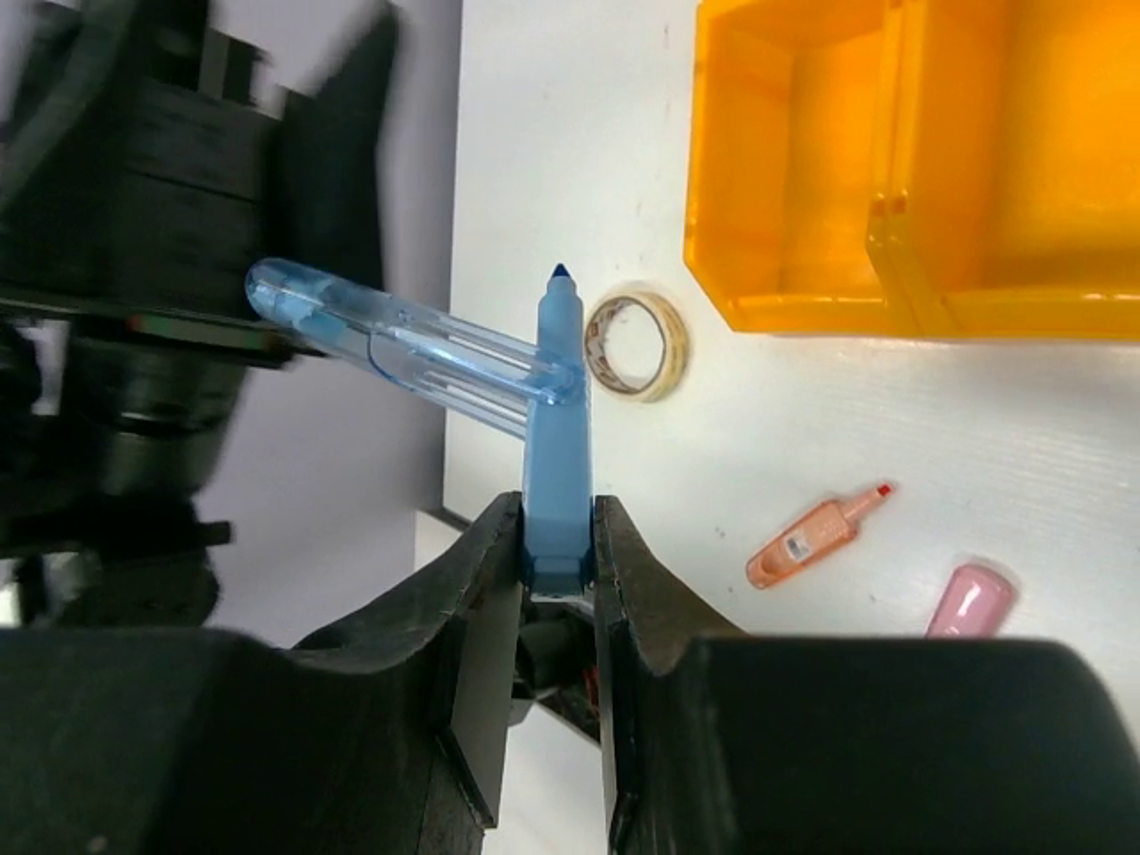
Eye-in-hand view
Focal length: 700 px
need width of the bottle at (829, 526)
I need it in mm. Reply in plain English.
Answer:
Something like 26 mm.
